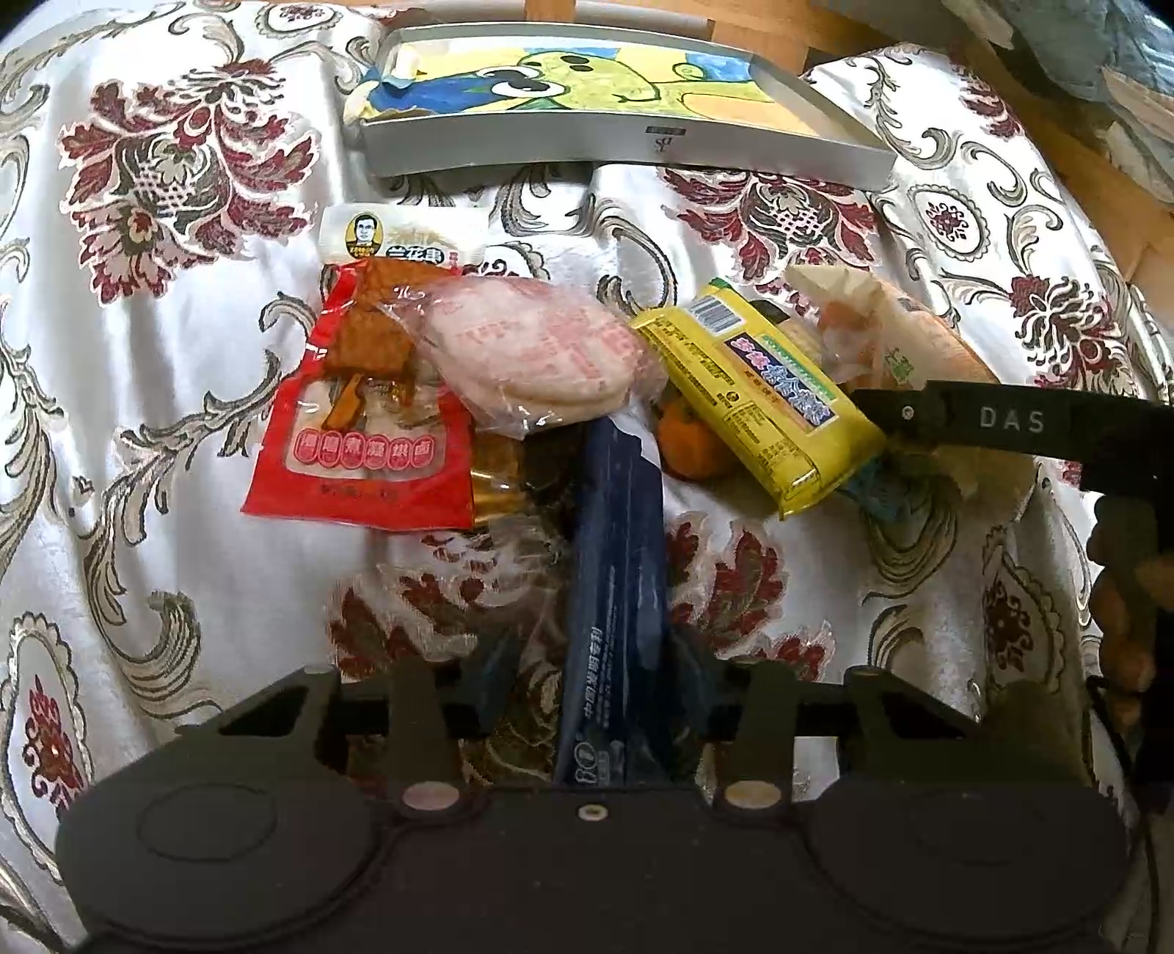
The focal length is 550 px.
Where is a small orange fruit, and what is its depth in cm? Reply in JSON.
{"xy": [690, 445], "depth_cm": 19.7}
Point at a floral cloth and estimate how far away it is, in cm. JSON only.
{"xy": [184, 331], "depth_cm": 17.3}
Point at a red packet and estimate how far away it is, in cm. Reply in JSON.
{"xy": [360, 419], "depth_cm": 19.2}
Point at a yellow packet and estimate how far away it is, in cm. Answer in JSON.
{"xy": [756, 390], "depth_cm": 19.2}
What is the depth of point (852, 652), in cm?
17.0
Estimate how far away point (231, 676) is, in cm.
13.2
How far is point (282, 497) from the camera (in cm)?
16.8
